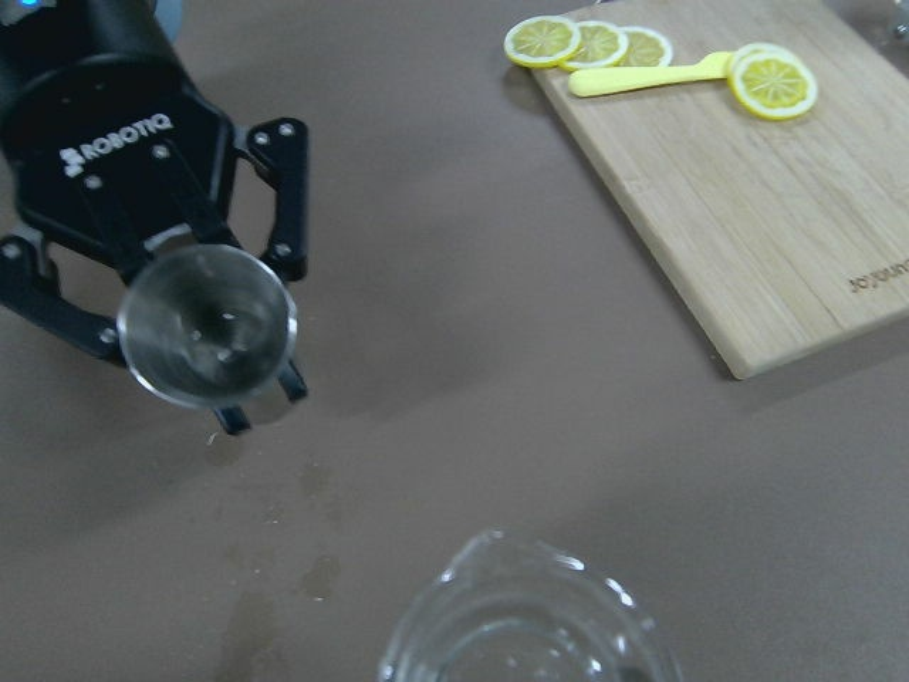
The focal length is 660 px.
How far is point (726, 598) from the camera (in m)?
0.32
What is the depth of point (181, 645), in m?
0.32
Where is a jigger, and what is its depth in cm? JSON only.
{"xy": [206, 318], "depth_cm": 21.7}
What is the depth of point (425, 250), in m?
0.44
